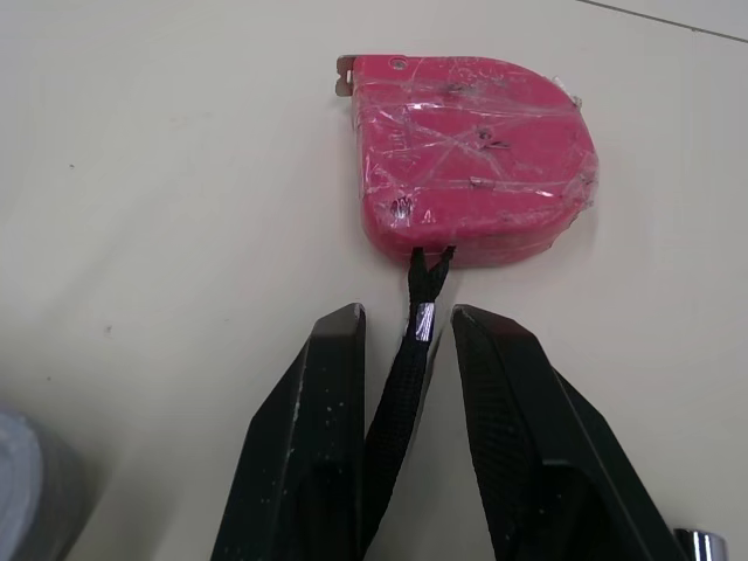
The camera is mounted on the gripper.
<question>I need the width of the pink tape measure at x=468, y=152. Use inches.</question>
<answer>2.2 inches</answer>
<question>Where along the depth axis is the pink tape measure at x=468, y=152, counting from the camera? Use inches.</question>
<answer>4.2 inches</answer>
